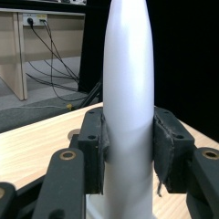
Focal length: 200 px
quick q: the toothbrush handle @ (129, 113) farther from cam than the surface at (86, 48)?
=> No.
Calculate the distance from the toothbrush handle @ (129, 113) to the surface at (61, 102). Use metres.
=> 1.650
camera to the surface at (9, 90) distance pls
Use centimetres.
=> 171.9
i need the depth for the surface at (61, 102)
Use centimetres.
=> 168.4
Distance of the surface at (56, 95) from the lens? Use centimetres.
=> 177.0
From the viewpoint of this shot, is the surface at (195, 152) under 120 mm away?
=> Yes.
